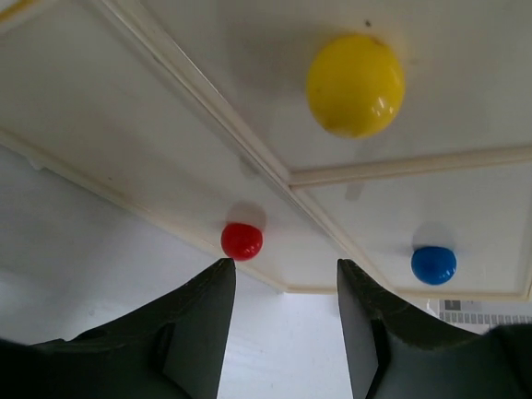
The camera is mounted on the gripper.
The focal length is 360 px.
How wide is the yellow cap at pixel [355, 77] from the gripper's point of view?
1.8 cm.
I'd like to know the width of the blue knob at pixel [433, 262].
1.8 cm.
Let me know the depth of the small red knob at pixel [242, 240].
16.0 cm.
